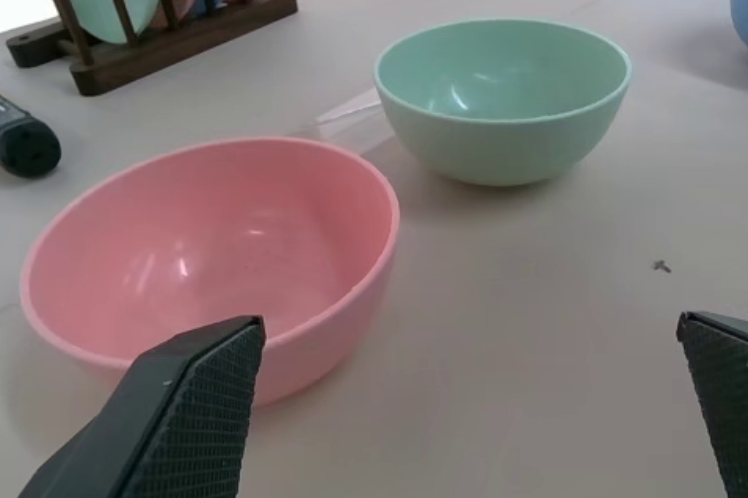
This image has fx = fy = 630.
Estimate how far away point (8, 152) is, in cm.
36.0
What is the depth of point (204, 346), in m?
0.082
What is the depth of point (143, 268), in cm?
26.6
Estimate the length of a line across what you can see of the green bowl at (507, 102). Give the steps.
Physical size ≈ 11.2 cm
Edges: (381, 102), (621, 102)
Size in pixels = 621 - 381 = 240 px
